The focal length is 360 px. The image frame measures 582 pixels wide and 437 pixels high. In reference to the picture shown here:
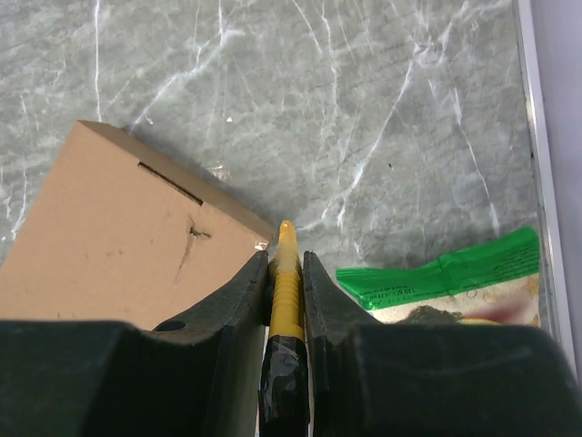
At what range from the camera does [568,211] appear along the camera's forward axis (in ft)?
1.05

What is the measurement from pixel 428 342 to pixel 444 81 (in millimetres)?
338

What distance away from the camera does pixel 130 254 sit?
288 millimetres

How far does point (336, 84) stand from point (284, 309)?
0.880ft

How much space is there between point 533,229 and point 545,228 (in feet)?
0.09

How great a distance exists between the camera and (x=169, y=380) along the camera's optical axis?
4.4 centimetres

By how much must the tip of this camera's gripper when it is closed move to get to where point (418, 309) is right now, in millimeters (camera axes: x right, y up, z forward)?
(96, -51, 118)

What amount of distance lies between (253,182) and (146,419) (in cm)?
30.7

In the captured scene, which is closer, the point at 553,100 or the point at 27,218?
the point at 27,218

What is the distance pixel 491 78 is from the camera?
31.7 centimetres

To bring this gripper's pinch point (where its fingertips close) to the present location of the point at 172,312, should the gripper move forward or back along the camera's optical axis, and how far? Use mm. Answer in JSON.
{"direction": "forward", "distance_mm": 143}

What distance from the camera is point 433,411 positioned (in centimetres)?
2.9

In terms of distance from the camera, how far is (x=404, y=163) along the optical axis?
330 millimetres

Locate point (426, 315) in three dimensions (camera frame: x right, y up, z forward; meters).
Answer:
(0.096, -0.074, 0.265)

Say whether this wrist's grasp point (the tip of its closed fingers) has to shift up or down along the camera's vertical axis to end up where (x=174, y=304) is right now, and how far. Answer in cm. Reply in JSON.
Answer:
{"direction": "down", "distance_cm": 5.3}

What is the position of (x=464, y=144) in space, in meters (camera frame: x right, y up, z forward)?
(0.152, 0.066, 0.325)

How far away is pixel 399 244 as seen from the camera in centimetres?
34.0

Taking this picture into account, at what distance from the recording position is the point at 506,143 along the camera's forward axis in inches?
12.74

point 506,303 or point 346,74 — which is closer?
point 506,303

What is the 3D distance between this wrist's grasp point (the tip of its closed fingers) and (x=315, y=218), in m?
0.19

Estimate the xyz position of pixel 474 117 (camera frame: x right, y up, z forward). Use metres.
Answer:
(0.160, 0.089, 0.322)

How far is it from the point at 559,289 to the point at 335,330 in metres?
0.37

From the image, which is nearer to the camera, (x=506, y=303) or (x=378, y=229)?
(x=506, y=303)

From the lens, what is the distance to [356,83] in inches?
12.74

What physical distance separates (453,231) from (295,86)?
0.657 ft
